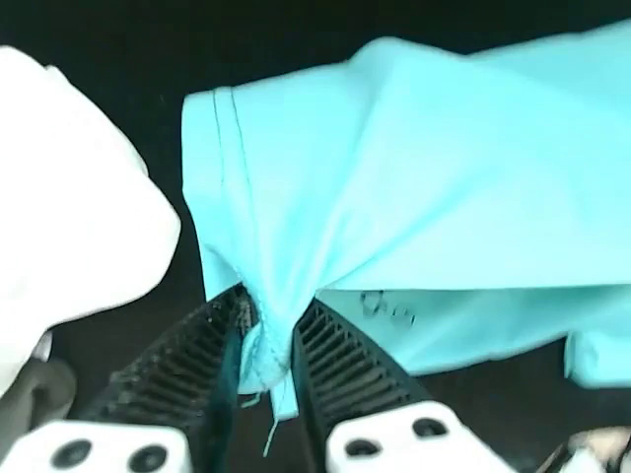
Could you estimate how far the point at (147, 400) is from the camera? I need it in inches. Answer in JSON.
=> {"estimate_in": 3.3}
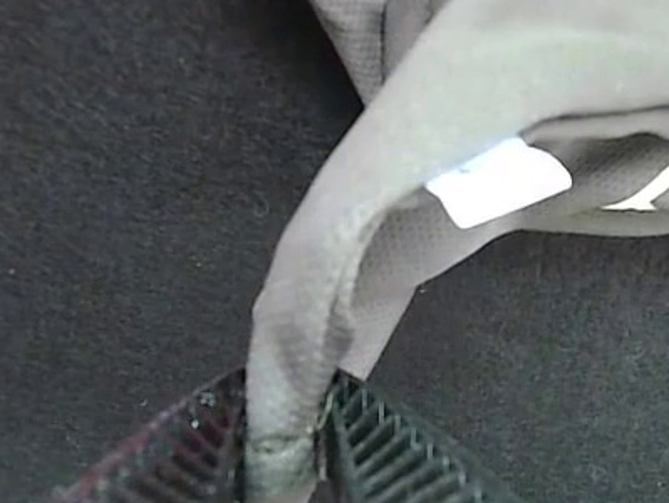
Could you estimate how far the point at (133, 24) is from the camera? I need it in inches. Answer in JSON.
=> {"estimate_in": 6.6}
